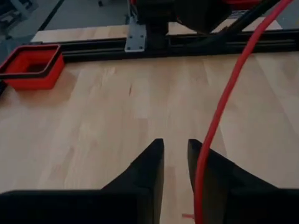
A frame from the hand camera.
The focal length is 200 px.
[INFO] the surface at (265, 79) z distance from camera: 422 mm
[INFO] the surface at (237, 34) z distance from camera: 504 mm
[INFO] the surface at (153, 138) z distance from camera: 354 mm
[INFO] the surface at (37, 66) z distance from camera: 516 mm
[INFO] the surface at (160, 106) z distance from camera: 403 mm
